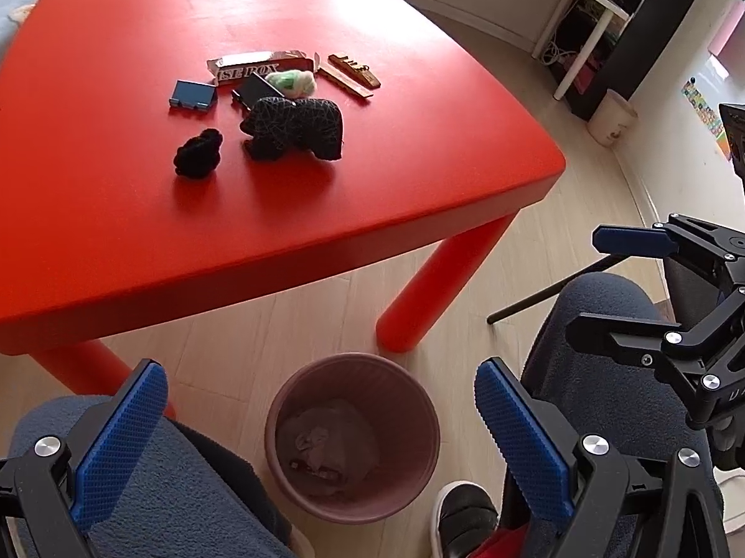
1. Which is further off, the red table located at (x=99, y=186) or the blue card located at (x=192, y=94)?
the blue card
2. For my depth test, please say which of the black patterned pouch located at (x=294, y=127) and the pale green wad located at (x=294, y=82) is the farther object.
the pale green wad
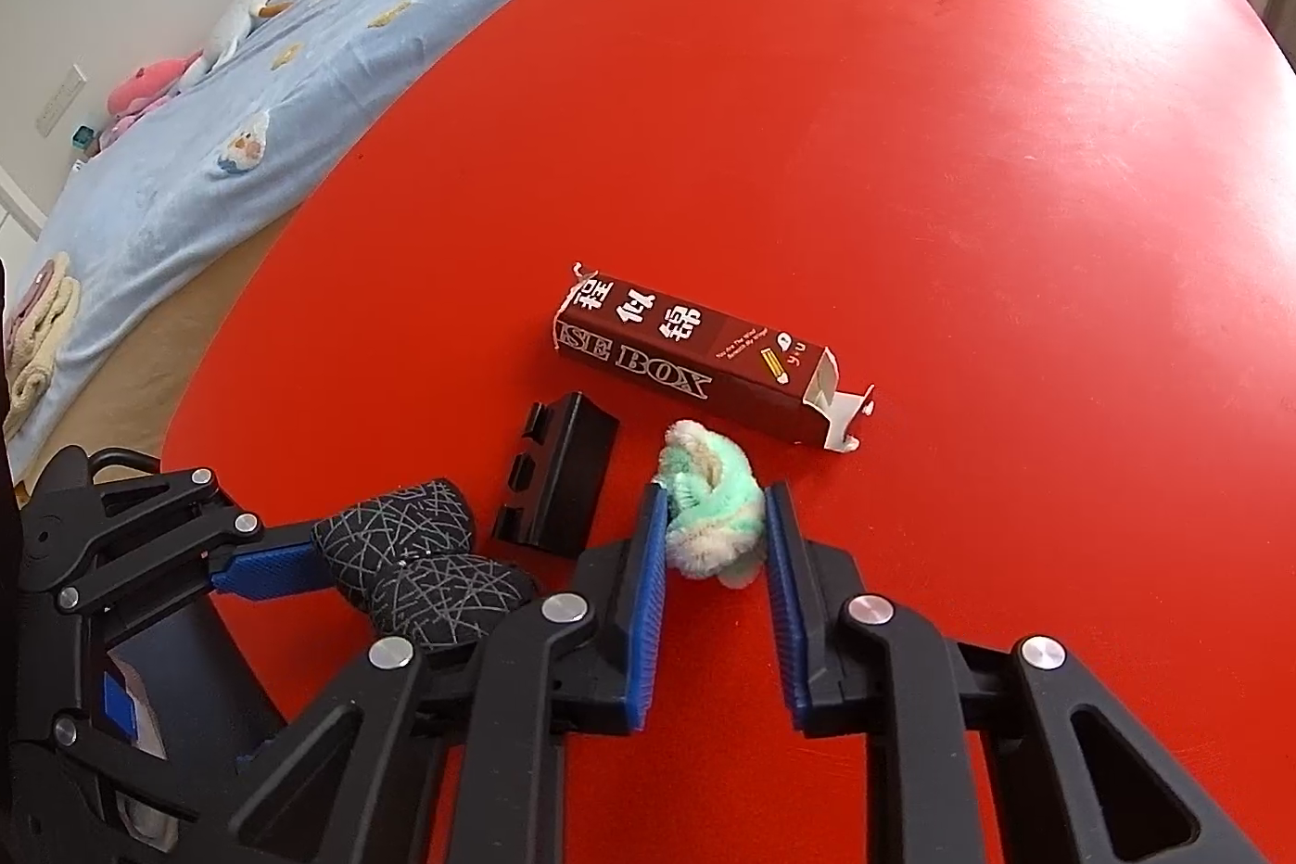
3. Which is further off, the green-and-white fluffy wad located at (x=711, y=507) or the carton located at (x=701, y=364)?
the carton
